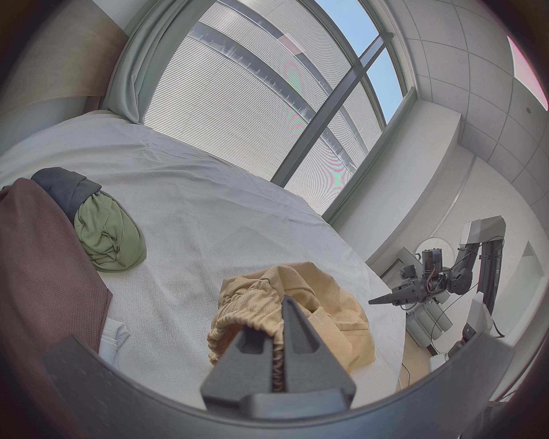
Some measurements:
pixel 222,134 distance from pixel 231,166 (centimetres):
33.4
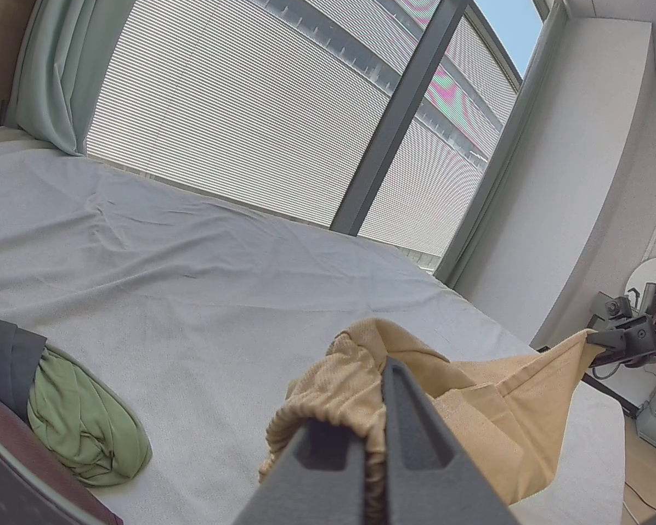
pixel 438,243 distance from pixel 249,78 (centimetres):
167.6
